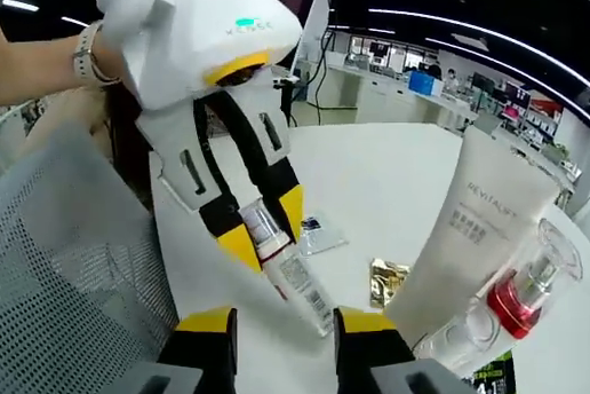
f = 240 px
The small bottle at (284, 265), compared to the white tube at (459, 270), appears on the left side in the image.
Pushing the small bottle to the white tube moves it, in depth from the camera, closer
